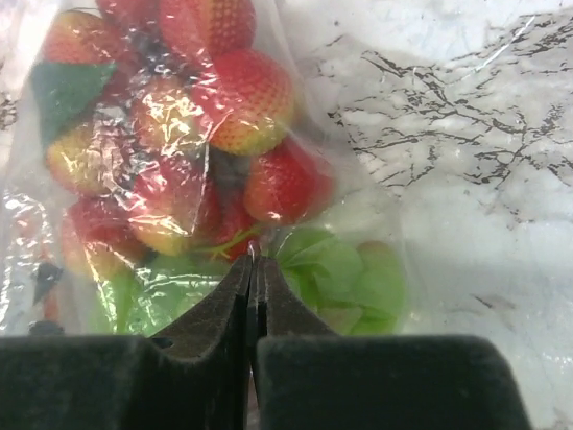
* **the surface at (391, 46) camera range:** 172 millimeters.
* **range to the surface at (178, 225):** 151 millimeters.
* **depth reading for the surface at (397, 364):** 33 millimeters.
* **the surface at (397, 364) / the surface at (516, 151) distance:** 147 millimeters.
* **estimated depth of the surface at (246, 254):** 153 millimeters.
